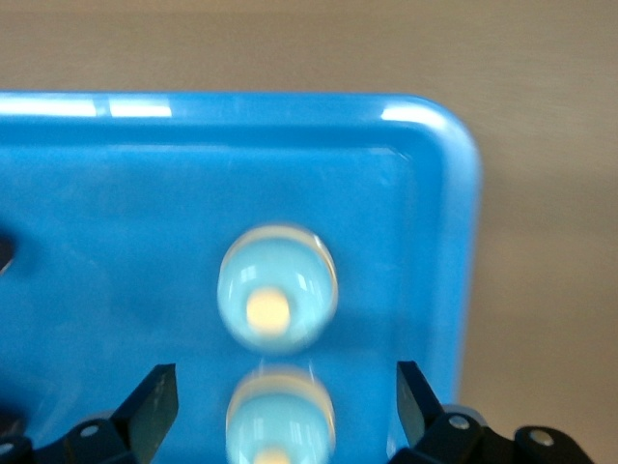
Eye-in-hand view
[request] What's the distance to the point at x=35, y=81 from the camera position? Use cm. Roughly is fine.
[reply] 19 cm
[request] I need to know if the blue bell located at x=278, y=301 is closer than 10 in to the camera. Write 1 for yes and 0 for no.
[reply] 1
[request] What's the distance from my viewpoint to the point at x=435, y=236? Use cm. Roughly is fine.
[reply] 18 cm
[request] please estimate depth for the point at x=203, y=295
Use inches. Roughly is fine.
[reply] 8 in
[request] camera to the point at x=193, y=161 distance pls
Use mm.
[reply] 197 mm
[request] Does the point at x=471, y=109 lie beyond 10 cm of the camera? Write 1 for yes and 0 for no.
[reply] 1
